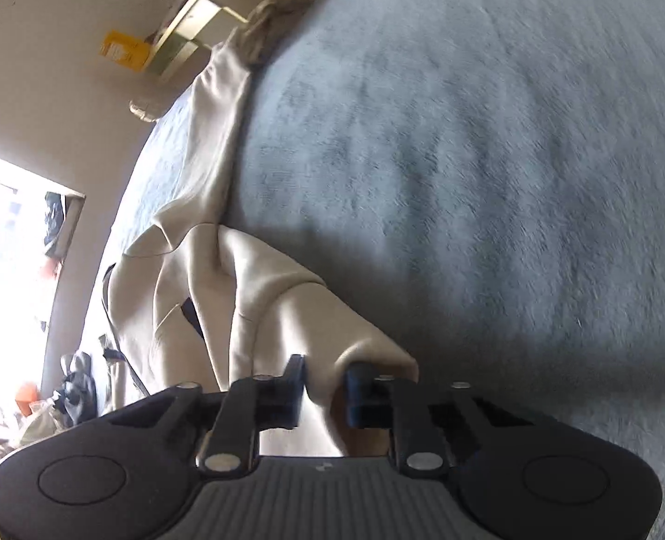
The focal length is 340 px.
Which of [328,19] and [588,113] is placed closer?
[588,113]

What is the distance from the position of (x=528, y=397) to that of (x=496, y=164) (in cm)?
12.3

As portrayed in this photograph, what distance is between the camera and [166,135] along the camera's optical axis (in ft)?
2.534

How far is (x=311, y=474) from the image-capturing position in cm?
5.2

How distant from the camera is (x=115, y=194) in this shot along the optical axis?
151.2 cm

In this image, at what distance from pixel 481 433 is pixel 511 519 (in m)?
0.025

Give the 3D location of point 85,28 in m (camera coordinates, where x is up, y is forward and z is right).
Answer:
(1.320, 1.160, -1.314)

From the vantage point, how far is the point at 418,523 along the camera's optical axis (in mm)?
41

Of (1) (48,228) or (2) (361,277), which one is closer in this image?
(2) (361,277)

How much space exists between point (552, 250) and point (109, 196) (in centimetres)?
188.1

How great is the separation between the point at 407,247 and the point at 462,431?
13.7cm

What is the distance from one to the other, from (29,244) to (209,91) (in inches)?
71.43

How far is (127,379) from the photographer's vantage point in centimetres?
43.0

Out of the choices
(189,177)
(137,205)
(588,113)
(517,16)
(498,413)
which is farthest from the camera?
(137,205)

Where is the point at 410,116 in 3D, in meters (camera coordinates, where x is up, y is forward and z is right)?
(0.109, 0.226, 0.056)

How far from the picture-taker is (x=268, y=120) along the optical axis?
35.4 centimetres

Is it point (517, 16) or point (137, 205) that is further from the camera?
point (137, 205)

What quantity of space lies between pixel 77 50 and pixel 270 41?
5.459 ft

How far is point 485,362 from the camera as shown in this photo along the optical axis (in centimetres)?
14.8

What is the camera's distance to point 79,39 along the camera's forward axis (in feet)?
3.807

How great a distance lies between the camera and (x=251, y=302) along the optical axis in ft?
0.556

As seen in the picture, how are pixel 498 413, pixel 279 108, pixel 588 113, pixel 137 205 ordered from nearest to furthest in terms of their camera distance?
pixel 498 413, pixel 588 113, pixel 279 108, pixel 137 205

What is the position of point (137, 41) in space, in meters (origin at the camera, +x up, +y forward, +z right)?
(1.135, 1.226, -0.944)
